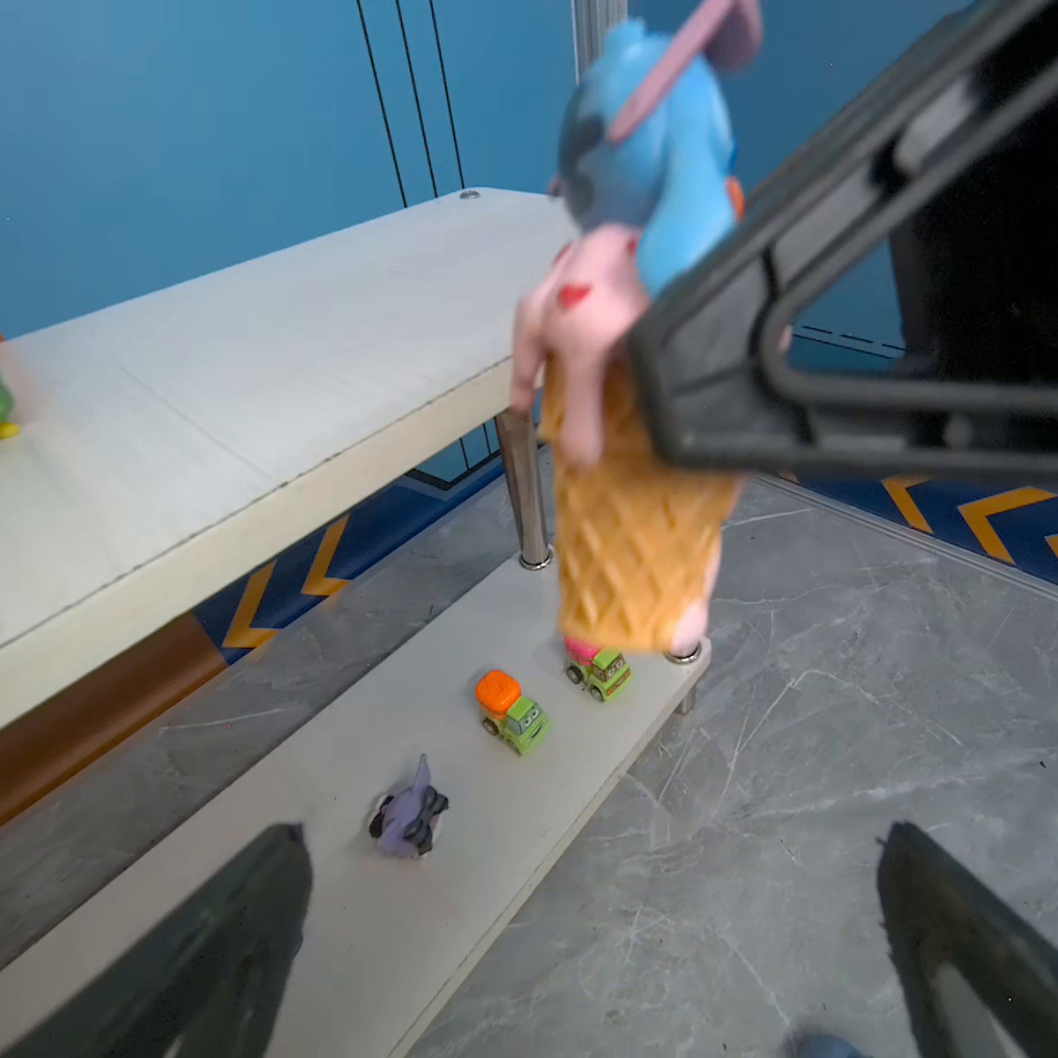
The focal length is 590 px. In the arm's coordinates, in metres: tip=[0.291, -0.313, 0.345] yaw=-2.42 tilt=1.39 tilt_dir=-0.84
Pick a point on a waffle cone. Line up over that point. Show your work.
Waffle cone: at (640, 512)
Where the gripper would land: below the picture
Error right in the picture ~ 0.009 m
Error up in the picture ~ 0.016 m
Picture right, in the arm's axes = (cos(yaw), sin(yaw)) = (cos(-2.42), sin(-2.42)) = (-0.751, -0.661)
Picture up, in the arm's axes = (-sin(yaw), cos(yaw)) = (0.661, -0.751)
Move = error right * picture right + error up * picture up = 0.009 * (-0.751, -0.661) + 0.016 * (0.661, -0.751) = (0.004, -0.018) m
New position = tip + move = (0.291, -0.313) + (0.004, -0.018) = (0.295, -0.331) m
Distance to move = sqrt(0.004**2 + (-0.018)**2) = 0.018 m
Already lined up (within 0.02 m)? 0.018 < 0.02, so yes
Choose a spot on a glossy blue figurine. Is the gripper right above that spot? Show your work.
Glossy blue figurine: at (645, 134)
Where the gripper would land: below the picture
Error right in the picture ~ 0.011 m
Error up in the picture ~ 0.033 m
Picture right, in the arm's axes = (cos(yaw), sin(yaw)) = (cos(-2.42), sin(-2.42)) = (-0.751, -0.661)
Picture up, in the arm's axes = (-sin(yaw), cos(yaw)) = (0.661, -0.751)
Move = error right * picture right + error up * picture up = 0.011 * (-0.751, -0.661) + 0.033 * (0.661, -0.751) = (0.014, -0.032) m
New position = tip + move = (0.291, -0.313) + (0.014, -0.032) = (0.305, -0.345) m
Distance to move = sqrt(0.014**2 + (-0.032)**2) = 0.035 m
Lined up (within 0.02 m)? 0.035 >= 0.02, so no
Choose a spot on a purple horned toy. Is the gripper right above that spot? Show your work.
Purple horned toy: at (405, 817)
Where the gripper would land: below the picture
Error right in the picture ~ -0.122 m
Error up in the picture ~ 0.126 m
Picture right, in the arm's axes = (cos(yaw), sin(yaw)) = (cos(-2.42), sin(-2.42)) = (-0.751, -0.661)
Picture up, in the arm's axes = (-sin(yaw), cos(yaw)) = (0.661, -0.751)
Move = error right * picture right + error up * picture up = -0.122 * (-0.751, -0.661) + 0.126 * (0.661, -0.751) = (0.175, -0.014) m
New position = tip + move = (0.291, -0.313) + (0.175, -0.014) = (0.466, -0.327) m
Distance to move = sqrt(0.175**2 + (-0.014)**2) = 0.176 m
Lined up (within 0.02 m)? 0.176 >= 0.02, so no
